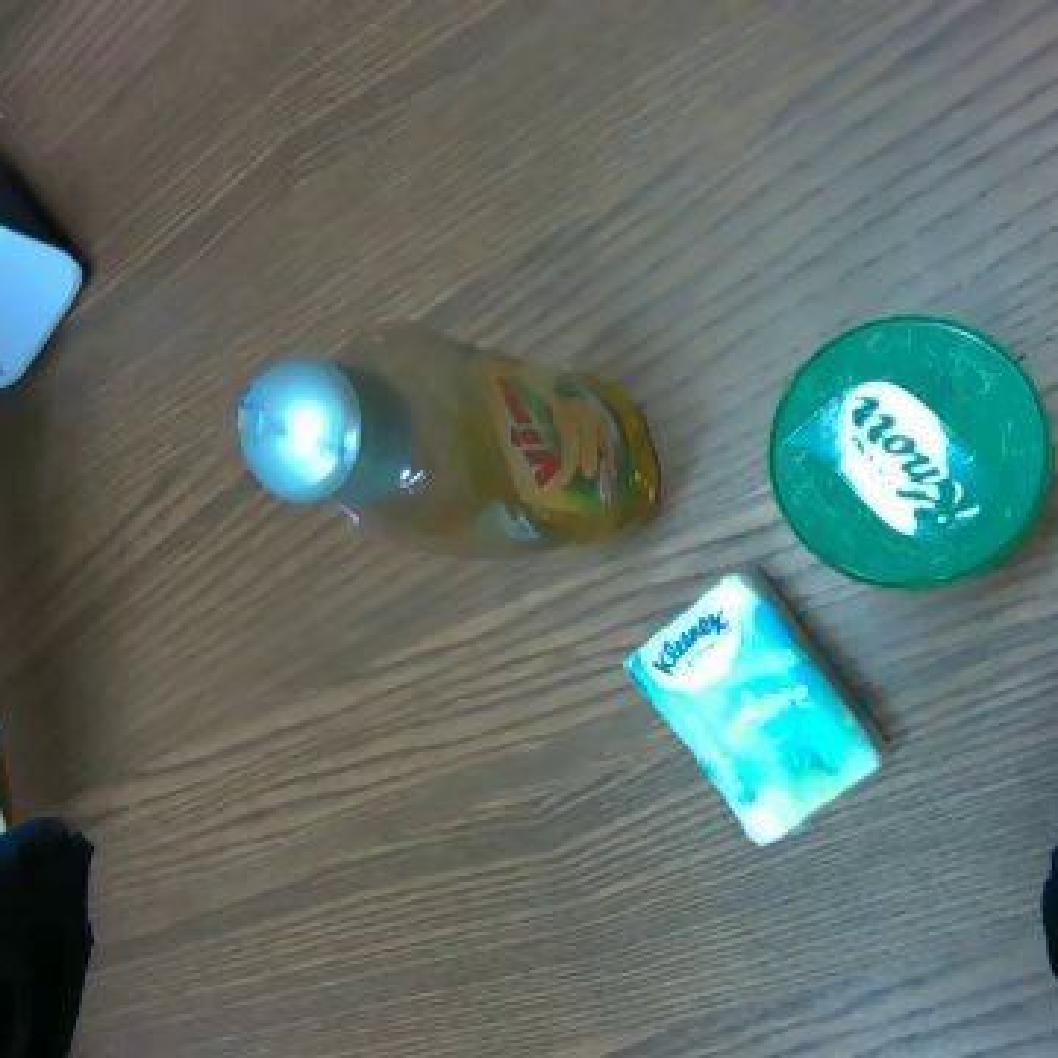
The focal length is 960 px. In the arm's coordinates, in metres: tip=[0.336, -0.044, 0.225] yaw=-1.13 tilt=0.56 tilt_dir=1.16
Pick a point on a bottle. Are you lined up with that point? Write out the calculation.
Bottle: pixel (477, 454)
Where the gripper would land: (870, 624)
Gap right in the picture ≈ -0.078 m
Gap up in the picture ≈ 0.050 m
Picture right, in the arm's axes = (cos(yaw), sin(yaw)) = (cos(-1.13), sin(-1.13)) = (0.427, -0.904)
Picture up, in the arm's axes = (-sin(yaw), cos(yaw)) = (0.904, 0.427)
Move = gap right × picture right + gap up × picture up = -0.078 × (0.427, -0.904) + 0.050 × (0.904, 0.427) = (0.012, 0.092) m
Goal = tip + move = (0.336, -0.044) + (0.012, 0.092) = (0.348, 0.048) m
Distance to move = √(0.012² + 0.092²) = 0.093 m
Lined up (within 0.02 m)? 0.093 ≥ 0.02, so no
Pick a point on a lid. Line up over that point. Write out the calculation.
Lid: pixel (909, 430)
Where the gripper would land: (870, 624)
Gap right in the picture ≈ 0.018 m
Gap up in the picture ≈ 0.055 m
Picture right, in the arm's axes = (cos(yaw), sin(yaw)) = (cos(-1.13), sin(-1.13)) = (0.427, -0.904)
Picture up, in the arm's axes = (-sin(yaw), cos(yaw)) = (0.904, 0.427)
Move = gap right × picture right + gap up × picture up = 0.018 × (0.427, -0.904) + 0.055 × (0.904, 0.427) = (0.057, 0.007) m
Goal = tip + move = (0.336, -0.044) + (0.057, 0.007) = (0.393, -0.037) m
Distance to move = √(0.057² + 0.007²) = 0.057 m
Already lined up (within 0.02 m)? 0.057 ≥ 0.02, so no
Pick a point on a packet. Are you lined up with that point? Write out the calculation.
Packet: pixel (739, 686)
Where the gripper would land: (870, 624)
Gap right in the picture ≈ -0.036 m
Gap up in the picture ≈ -0.017 m
Picture right, in the arm's axes = (cos(yaw), sin(yaw)) = (cos(-1.13), sin(-1.13)) = (0.427, -0.904)
Picture up, in the arm's axes = (-sin(yaw), cos(yaw)) = (0.904, 0.427)
Move = gap right × picture right + gap up × picture up = -0.036 × (0.427, -0.904) + (-0.017) × (0.904, 0.427) = (-0.031, 0.025) m
Goal = tip + move = (0.336, -0.044) + (-0.031, 0.025) = (0.305, -0.019) m
Distance to move = √((-0.031)² + 0.025²) = 0.040 m
Lined up (within 0.02 m)? 0.040 ≥ 0.02, so no
